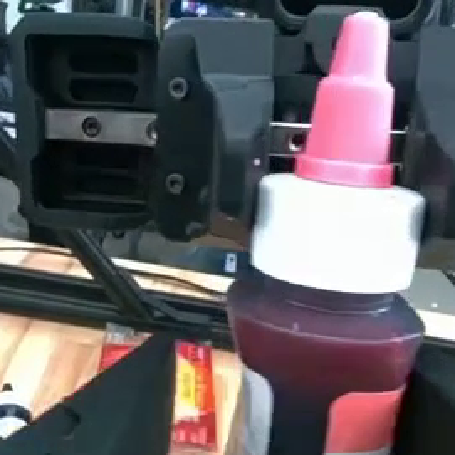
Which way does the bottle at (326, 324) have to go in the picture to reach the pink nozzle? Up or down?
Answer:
up
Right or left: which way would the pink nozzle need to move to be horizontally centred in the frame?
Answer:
left
